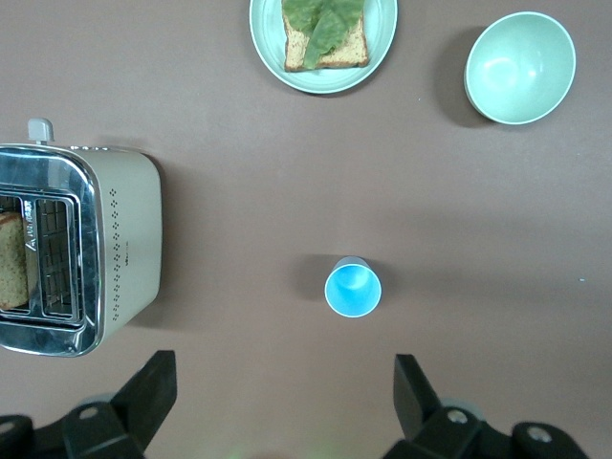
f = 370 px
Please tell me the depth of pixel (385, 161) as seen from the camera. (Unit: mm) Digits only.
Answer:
551
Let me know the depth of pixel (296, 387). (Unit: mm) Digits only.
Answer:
635
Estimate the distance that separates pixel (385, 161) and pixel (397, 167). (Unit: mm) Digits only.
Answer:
20
